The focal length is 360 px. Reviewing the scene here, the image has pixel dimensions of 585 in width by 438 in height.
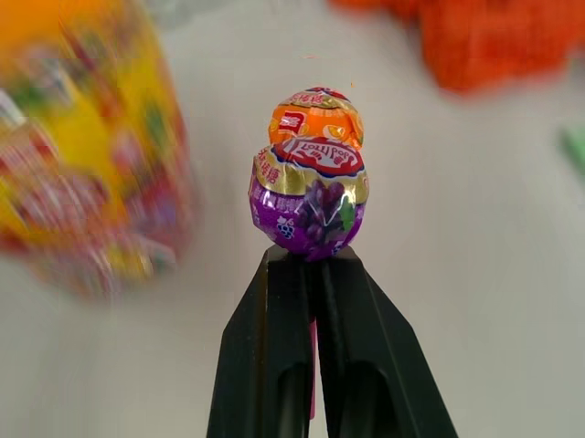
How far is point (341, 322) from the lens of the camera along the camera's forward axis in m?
0.065

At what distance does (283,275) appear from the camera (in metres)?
0.075

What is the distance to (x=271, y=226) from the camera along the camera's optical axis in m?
0.079

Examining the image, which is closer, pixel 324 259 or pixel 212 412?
pixel 212 412

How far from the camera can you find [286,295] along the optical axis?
0.069 meters

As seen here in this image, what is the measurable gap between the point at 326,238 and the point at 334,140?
2.5 cm

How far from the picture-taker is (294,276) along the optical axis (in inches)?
2.93

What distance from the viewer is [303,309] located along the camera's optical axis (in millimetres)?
66

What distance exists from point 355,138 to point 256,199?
46 millimetres

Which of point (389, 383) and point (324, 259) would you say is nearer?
point (389, 383)

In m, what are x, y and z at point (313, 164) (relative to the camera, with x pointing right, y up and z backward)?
(0.006, 0.011, -0.078)

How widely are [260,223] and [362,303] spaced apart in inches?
1.12

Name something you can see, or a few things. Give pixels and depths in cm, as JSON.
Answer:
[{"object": "orange lollipop", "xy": [316, 117], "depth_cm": 10.8}, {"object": "purple lollipop", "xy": [309, 195], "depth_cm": 7.5}]

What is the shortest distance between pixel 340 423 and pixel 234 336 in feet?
0.082

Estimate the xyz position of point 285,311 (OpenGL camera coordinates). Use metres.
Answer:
(0.000, -0.017, -0.066)

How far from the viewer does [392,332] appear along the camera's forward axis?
0.065 metres

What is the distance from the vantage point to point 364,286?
73 mm
